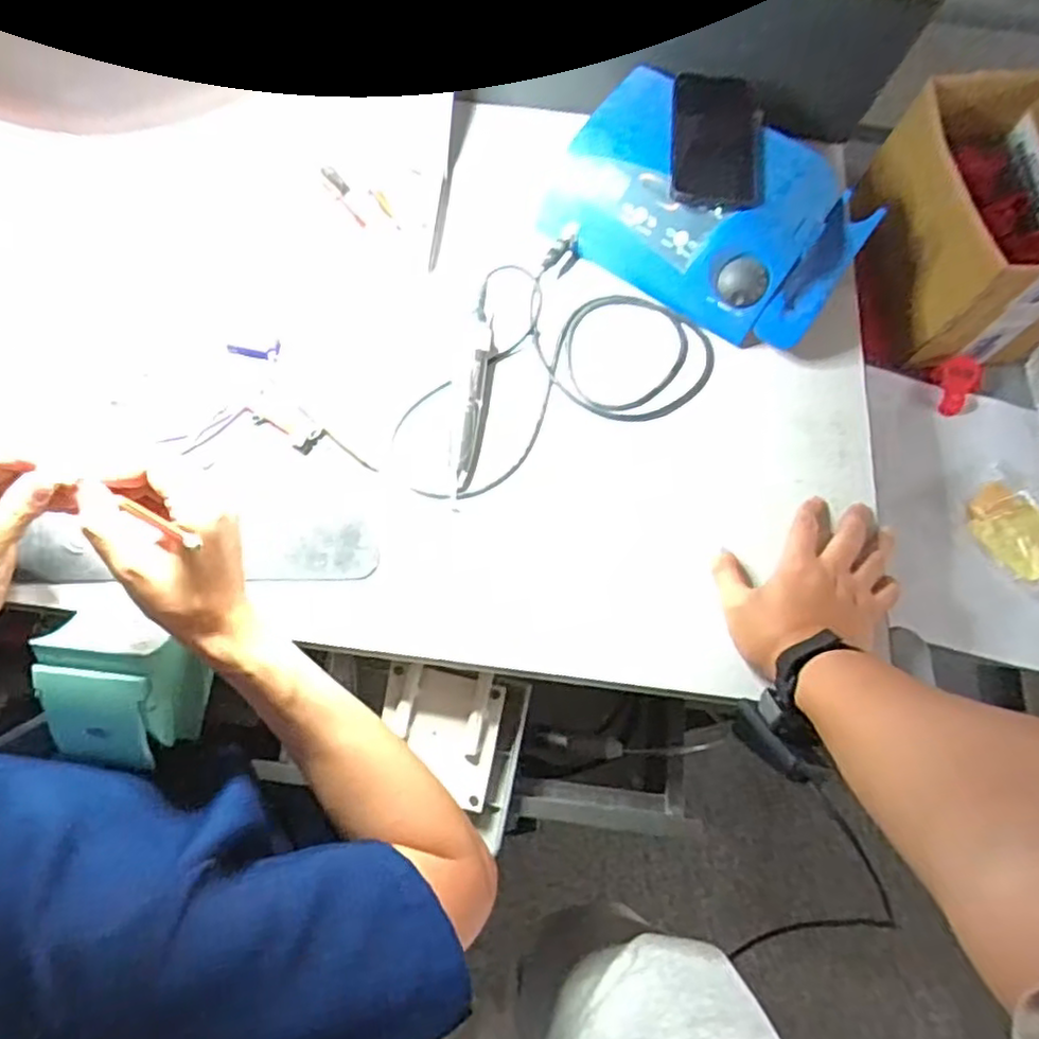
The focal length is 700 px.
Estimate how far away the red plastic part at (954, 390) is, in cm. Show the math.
Opposite edges: (957, 356), (957, 415)
True size ≈ 6.6 cm
Size in the image = 415 - 356 = 59 px
Depth = focal length * true size / size in the image = 700 * 6.6 / 59 = 78.3 cm
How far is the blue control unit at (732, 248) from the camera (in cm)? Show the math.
Opposite edges: (577, 130), (837, 283)
True size ≈ 28.5 cm
Size in the image = sqrt((837 - 577)^2 + (283 - 130)^2) = 302 px
Depth = focal length * true size / size in the image = 700 * 28.5 / 302 = 66.1 cm
